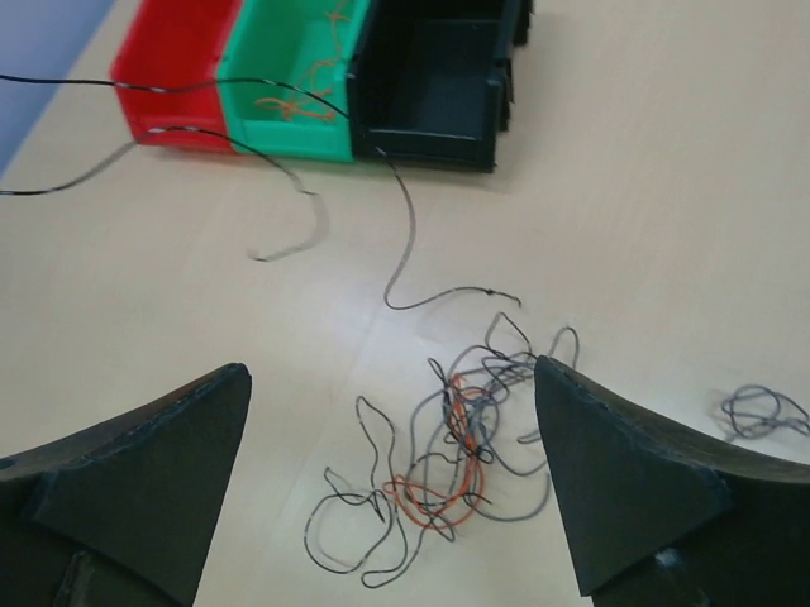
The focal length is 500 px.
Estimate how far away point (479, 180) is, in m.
0.410
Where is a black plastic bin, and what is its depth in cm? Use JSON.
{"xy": [428, 79], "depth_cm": 44.5}
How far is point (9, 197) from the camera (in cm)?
54.5
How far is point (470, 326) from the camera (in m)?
0.377
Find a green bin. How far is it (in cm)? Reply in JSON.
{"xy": [299, 43], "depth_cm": 49.0}
